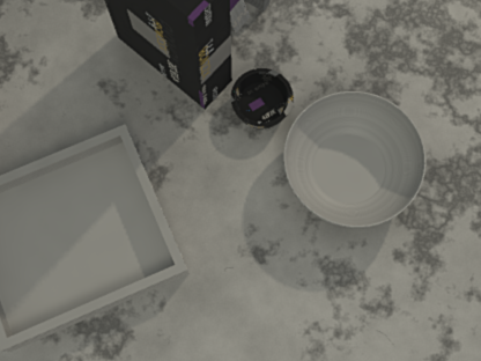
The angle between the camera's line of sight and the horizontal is 74 deg.
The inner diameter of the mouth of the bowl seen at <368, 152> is 11.6 centimeters.
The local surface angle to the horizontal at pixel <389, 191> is 31 deg.
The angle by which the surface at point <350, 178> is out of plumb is 90 deg.
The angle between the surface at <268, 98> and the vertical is 90 deg.
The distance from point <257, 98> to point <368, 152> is 11.0 centimeters.
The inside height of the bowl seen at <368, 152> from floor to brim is 3.1 centimeters.
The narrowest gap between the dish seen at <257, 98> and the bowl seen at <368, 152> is 1.3 centimeters.
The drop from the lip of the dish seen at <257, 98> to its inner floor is 1.4 centimeters.
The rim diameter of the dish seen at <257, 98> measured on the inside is 4.7 centimeters.
